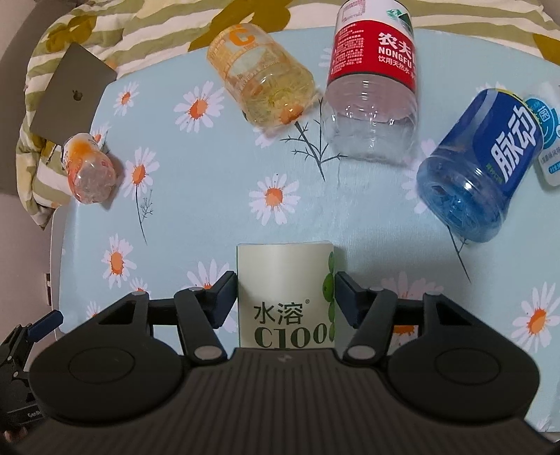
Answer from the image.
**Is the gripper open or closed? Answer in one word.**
Closed

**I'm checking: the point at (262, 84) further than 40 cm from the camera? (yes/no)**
no

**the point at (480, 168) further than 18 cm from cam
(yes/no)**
no

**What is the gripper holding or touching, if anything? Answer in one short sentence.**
It is holding a white bottle with dark lettering.

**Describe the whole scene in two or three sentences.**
A black gripper is at a light blue surface printed with white daisies, with a white bottle with dark lettering between its fingers. Several other containers lie around the far side, including a clear one with a red label, a blue one and orange-tinted ones. Striped fabric with a leaf-like pattern runs along the top and left edges.

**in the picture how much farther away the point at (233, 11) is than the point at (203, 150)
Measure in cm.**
~26.4 cm

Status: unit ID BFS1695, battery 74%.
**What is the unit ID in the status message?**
BFS1695

